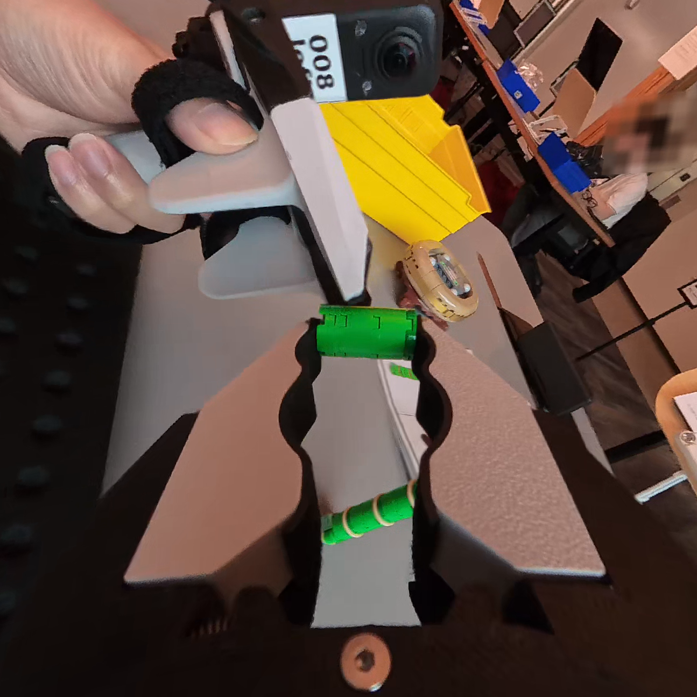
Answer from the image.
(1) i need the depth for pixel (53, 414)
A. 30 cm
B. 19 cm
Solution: B. 19 cm
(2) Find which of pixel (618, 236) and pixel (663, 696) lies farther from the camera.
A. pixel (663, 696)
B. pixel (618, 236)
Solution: B. pixel (618, 236)
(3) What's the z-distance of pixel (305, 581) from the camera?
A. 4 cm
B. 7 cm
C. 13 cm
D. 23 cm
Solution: D. 23 cm
